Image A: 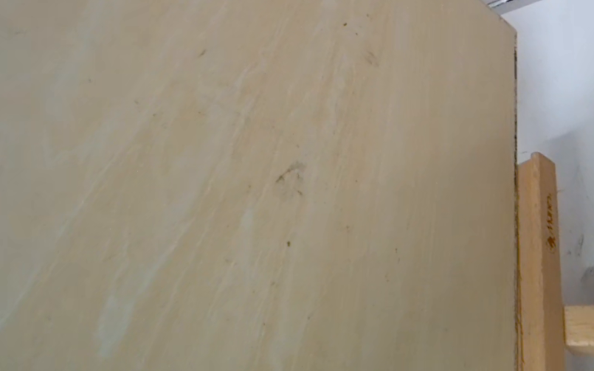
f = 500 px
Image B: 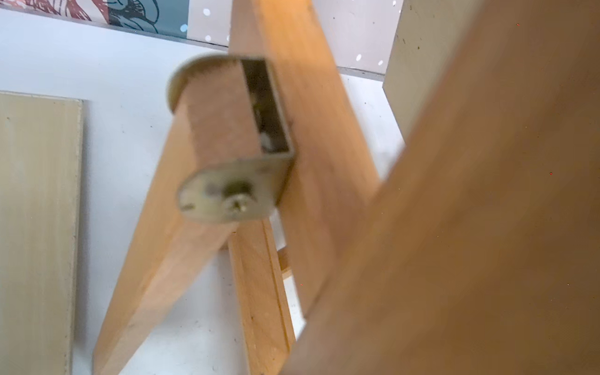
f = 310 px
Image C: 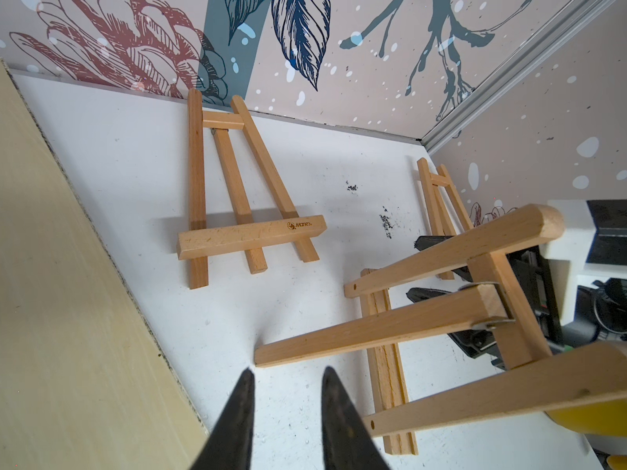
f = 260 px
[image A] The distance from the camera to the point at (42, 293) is 17 cm.
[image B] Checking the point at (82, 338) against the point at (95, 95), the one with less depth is the point at (82, 338).
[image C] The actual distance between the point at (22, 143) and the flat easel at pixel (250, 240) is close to 25 cm.
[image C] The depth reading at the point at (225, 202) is 36 cm.
